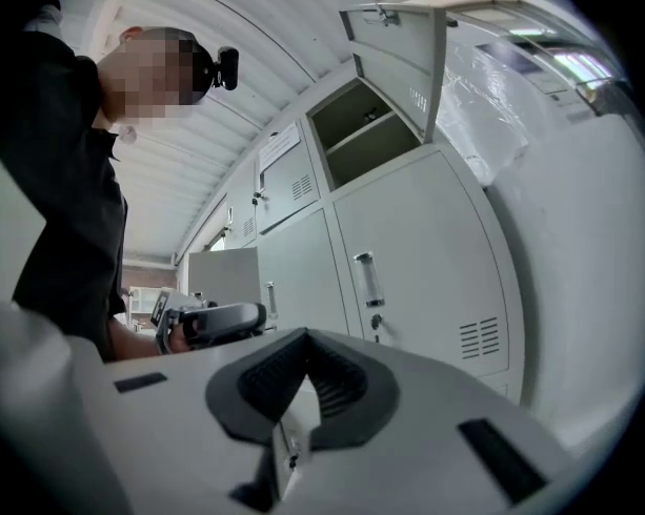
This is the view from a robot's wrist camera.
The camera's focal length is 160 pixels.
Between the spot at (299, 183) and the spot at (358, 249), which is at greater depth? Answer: spot at (299, 183)
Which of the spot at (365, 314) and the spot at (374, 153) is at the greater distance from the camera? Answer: spot at (374, 153)
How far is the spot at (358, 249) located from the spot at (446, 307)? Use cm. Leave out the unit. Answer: 19.8
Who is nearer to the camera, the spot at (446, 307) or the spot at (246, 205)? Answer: spot at (446, 307)
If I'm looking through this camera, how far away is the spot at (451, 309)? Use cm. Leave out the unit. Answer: 22.2
